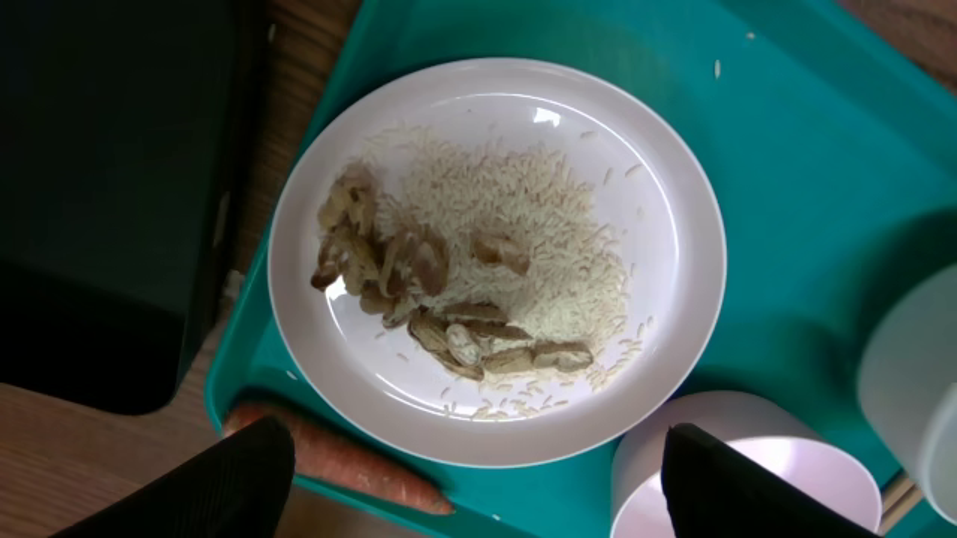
Prompt: How wide must the gripper open to fit around the plate seen at x=503, y=105 (inches)? Just the number.
Response: 7.2

